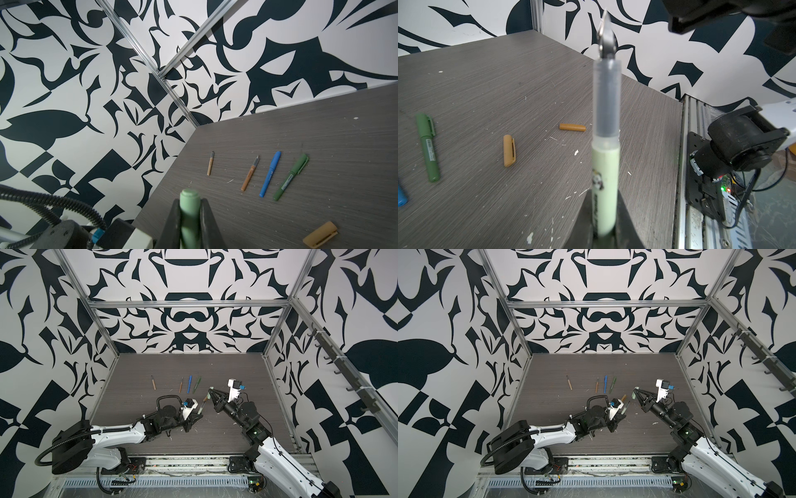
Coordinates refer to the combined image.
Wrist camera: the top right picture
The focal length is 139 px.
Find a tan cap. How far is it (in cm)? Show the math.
Position in the image: (508, 150)
Endpoints: (508, 134), (510, 166)
Apparent size = sqrt((510 - 508)**2 + (166 - 134)**2) = 32 px
Physical size ~ 5.8 cm
Distance from the camera = focal length * physical size / apparent size = 139 * 5.8 / 32 = 25.2 cm
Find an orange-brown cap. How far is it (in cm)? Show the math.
Position in the image: (572, 126)
Endpoints: (559, 126), (585, 128)
Apparent size = sqrt((585 - 559)**2 + (128 - 126)**2) = 26 px
Physical size ~ 5.9 cm
Distance from the camera = focal length * physical size / apparent size = 139 * 5.9 / 26 = 31.5 cm
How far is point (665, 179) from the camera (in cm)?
29.2
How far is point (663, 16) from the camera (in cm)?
45.8
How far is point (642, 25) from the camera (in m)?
0.495
